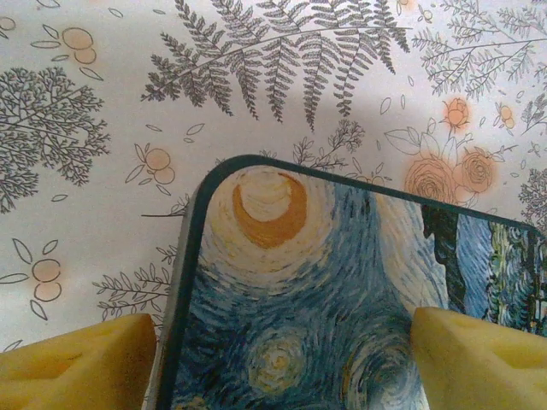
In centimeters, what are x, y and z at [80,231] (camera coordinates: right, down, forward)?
(-8.0, 1.1, 13.4)

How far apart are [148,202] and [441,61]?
0.643 feet

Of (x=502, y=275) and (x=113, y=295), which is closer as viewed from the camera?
(x=502, y=275)

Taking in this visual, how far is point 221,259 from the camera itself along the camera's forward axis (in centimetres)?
7.9

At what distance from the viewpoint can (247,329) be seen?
81 mm

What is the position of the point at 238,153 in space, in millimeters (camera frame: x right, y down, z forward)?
(-18, -25, 160)

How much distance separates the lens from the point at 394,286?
0.089m

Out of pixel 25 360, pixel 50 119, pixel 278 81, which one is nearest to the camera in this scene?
pixel 25 360

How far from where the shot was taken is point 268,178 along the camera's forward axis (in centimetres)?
8.4

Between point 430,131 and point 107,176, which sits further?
point 430,131

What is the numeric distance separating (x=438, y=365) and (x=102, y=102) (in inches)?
6.01

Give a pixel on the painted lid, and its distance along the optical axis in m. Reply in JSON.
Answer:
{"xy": [325, 300], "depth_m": 0.087}

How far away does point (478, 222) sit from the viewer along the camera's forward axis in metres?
0.104

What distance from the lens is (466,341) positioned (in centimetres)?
7.0

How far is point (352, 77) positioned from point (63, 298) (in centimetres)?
17.6

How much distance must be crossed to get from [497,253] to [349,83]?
4.68 inches

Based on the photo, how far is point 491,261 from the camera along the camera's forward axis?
0.343ft

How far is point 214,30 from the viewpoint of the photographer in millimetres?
161
